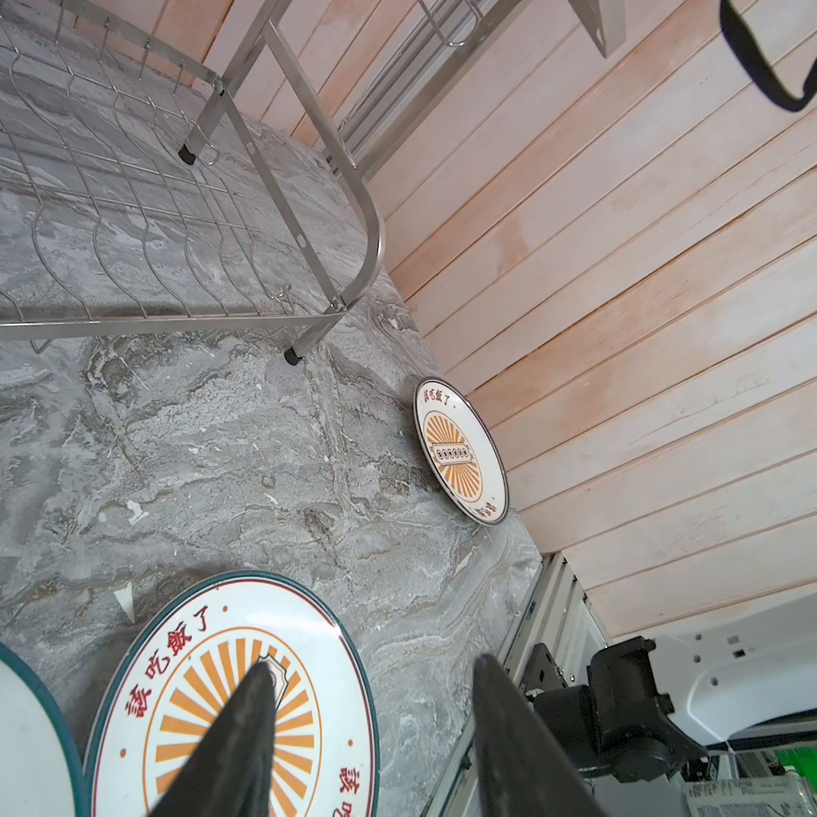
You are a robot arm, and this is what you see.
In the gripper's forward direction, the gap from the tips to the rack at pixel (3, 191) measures 10.6 inches.
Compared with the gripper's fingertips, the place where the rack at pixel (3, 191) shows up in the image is higher.
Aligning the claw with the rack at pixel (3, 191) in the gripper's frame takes 9.6 inches left and 3.0 inches up.
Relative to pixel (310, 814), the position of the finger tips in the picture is higher.
